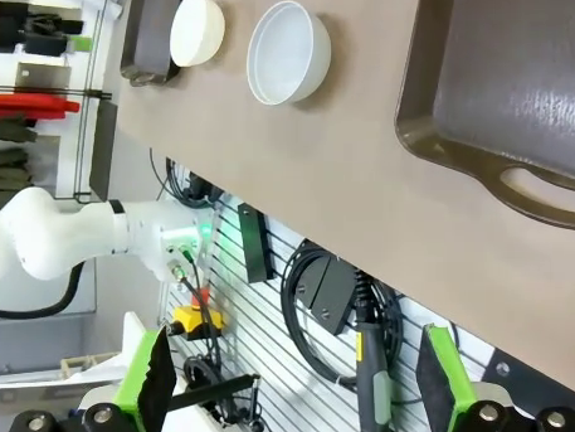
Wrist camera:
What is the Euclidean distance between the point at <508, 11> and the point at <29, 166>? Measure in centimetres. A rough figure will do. 411 cm
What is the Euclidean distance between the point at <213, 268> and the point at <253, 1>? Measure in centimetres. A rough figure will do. 56 cm
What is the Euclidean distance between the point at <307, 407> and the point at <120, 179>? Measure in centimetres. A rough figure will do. 326 cm
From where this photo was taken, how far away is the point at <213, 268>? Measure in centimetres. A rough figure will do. 95 cm
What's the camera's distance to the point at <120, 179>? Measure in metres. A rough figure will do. 3.60 m
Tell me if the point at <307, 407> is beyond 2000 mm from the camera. no
